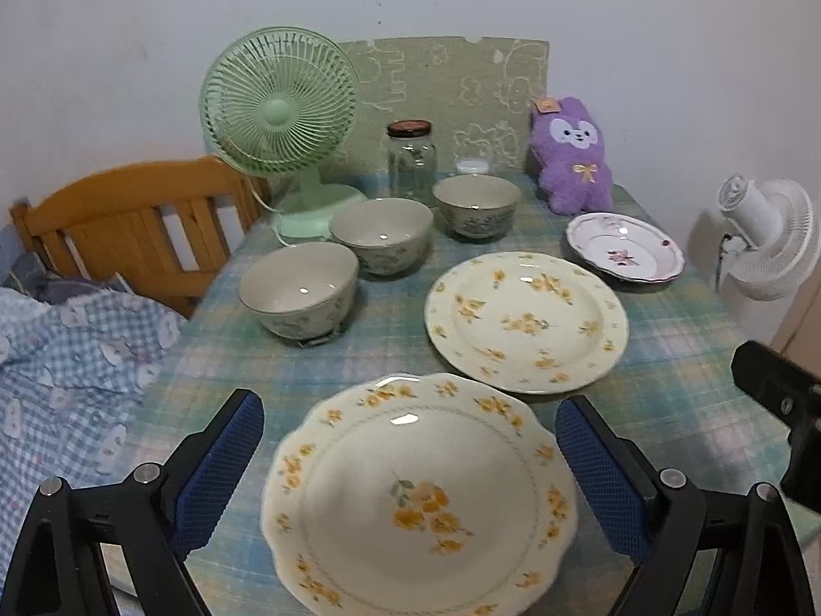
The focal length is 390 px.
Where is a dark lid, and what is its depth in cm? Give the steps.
Pixel: (411, 128)
Endpoints: (386, 129), (431, 129)
Size in the image = 431 - 386 = 45 px
Real size ≈ 6.8 cm
Distance = focal length · real size / size in the image = 390 · 6.8 / 45 = 58.9 cm
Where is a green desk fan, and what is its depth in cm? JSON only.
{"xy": [282, 118], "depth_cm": 42.4}
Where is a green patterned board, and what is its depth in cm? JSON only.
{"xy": [454, 93], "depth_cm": 62.5}
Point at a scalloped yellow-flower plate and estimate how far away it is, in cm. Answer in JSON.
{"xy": [423, 507], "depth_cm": 24.2}
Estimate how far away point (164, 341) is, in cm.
74.9
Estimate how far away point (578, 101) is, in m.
0.59
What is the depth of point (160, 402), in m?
0.33
